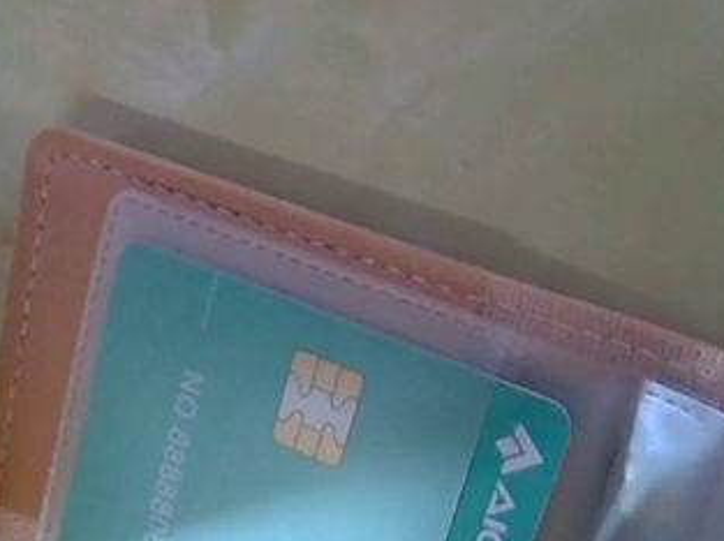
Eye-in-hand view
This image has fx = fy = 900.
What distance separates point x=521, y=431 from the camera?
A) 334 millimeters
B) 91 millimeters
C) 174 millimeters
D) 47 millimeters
B)
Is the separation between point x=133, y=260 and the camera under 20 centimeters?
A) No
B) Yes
B)
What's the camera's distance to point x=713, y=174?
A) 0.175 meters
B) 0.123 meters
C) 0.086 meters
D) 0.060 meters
C)
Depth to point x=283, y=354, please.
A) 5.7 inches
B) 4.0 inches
B)
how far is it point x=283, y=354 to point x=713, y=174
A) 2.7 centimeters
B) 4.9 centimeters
B)
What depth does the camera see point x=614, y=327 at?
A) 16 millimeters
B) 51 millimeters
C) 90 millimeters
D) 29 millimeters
C)
